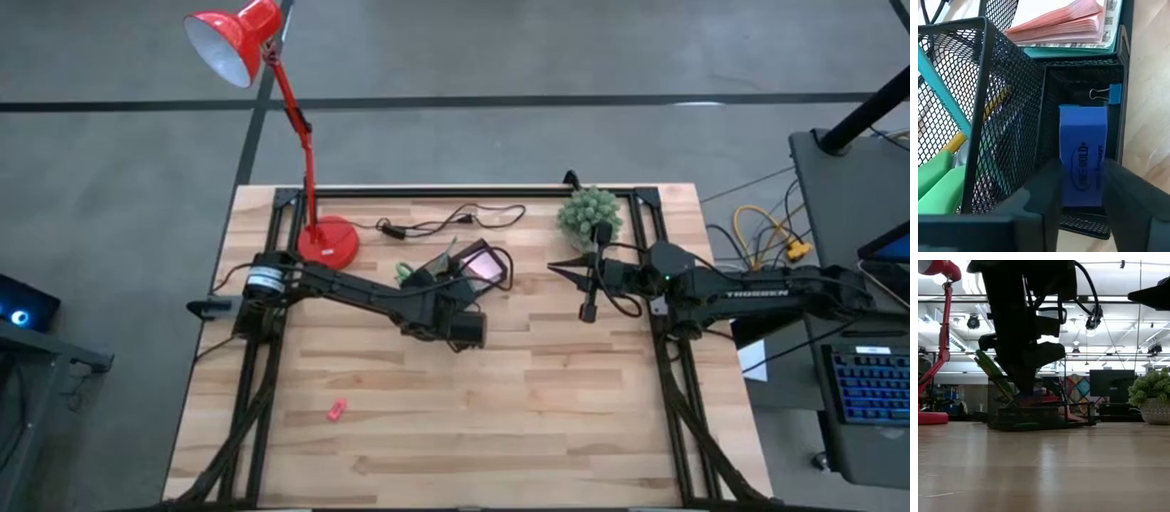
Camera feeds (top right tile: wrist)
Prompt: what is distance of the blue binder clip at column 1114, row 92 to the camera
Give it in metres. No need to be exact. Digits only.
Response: 0.16

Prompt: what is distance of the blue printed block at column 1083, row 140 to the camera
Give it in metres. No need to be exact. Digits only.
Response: 0.10

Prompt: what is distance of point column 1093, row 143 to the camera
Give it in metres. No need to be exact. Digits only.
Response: 0.10

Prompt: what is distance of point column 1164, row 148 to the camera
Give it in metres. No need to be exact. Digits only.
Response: 0.15

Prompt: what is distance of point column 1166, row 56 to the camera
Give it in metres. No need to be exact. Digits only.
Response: 0.16

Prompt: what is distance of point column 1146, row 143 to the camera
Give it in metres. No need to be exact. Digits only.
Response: 0.16

